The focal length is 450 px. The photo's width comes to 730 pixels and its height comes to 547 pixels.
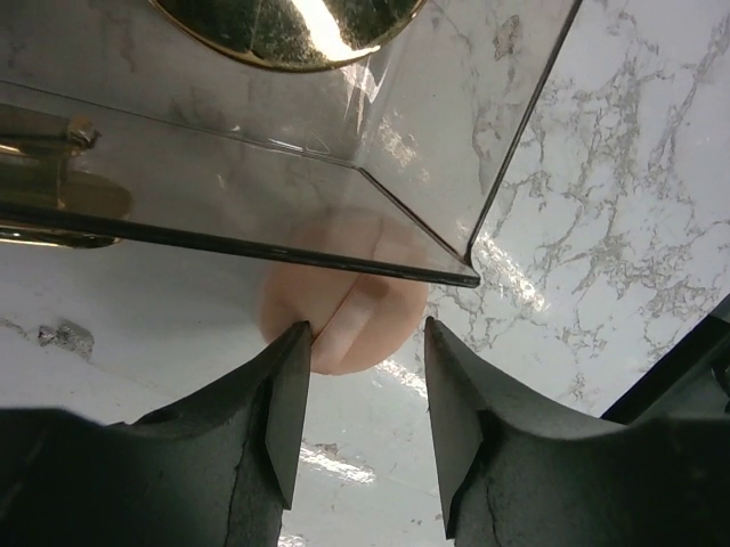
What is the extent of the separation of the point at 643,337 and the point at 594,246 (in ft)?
0.301

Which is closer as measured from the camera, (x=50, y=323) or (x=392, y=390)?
(x=50, y=323)

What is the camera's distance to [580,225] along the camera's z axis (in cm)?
18.9

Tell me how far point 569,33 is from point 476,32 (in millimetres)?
36

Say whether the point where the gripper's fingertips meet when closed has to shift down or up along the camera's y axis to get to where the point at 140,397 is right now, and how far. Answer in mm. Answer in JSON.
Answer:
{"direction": "down", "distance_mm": 22}

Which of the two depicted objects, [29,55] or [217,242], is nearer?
[217,242]

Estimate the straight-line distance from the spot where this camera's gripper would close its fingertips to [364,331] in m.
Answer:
0.001

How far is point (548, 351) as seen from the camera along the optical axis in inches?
8.80

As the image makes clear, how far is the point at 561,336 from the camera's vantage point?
22.2 cm

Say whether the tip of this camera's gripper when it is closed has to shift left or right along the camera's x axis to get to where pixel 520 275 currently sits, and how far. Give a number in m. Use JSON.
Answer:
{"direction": "right", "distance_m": 0.065}

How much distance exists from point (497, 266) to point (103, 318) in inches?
5.56

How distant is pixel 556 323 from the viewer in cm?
21.5

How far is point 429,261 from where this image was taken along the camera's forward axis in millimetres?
83

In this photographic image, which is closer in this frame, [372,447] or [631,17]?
[631,17]

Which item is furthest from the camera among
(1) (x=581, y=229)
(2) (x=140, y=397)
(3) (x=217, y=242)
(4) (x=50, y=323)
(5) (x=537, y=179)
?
(1) (x=581, y=229)

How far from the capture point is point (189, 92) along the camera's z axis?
11.2 centimetres

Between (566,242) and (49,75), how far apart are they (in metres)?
0.183

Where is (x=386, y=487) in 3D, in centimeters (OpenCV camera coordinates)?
(0.7, 10.8, 22.6)

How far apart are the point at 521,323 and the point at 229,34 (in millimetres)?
164

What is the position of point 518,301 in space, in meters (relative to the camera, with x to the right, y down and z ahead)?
(0.065, 0.011, 0.197)

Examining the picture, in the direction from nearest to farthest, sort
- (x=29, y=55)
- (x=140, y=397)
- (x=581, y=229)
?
1. (x=29, y=55)
2. (x=140, y=397)
3. (x=581, y=229)

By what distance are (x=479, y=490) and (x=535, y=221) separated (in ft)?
0.413

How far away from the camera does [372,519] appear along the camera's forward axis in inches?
9.29

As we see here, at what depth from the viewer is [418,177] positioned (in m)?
0.148

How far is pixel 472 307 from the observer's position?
0.187 metres

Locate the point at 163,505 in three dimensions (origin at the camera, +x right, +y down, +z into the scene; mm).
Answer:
(-25, 27, 53)

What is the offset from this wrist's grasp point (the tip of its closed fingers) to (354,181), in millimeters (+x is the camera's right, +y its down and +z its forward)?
(-4, -46, -16)
